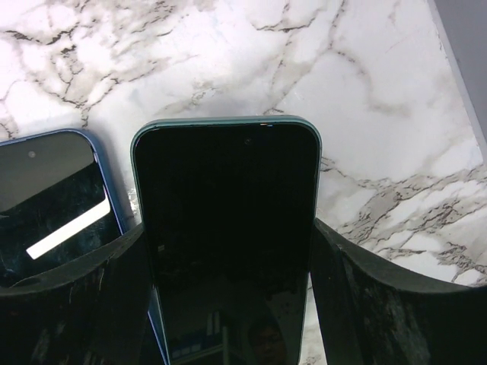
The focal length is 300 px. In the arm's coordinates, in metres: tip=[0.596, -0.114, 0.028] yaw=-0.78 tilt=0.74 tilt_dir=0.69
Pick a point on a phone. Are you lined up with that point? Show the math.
Phone: pixel (227, 186)
Spot straight below the gripper: (233, 223)
Error right in the image ≈ -0.003 m
Error up in the image ≈ 0.022 m
Image right, in the arm's axes = (cos(yaw), sin(yaw)) = (cos(-0.78), sin(-0.78)) = (0.711, -0.703)
Image up, in the arm's axes = (-sin(yaw), cos(yaw)) = (0.703, 0.711)
Move = error right * image right + error up * image up = -0.003 * (0.711, -0.703) + 0.022 * (0.703, 0.711) = (0.013, 0.018) m
Target = tip + move = (0.596, -0.114) + (0.013, 0.018) = (0.609, -0.096) m
Distance to move = sqrt(0.013^2 + 0.018^2) = 0.022 m
Lined up (within 0.02 m)? 0.022 >= 0.02, so no
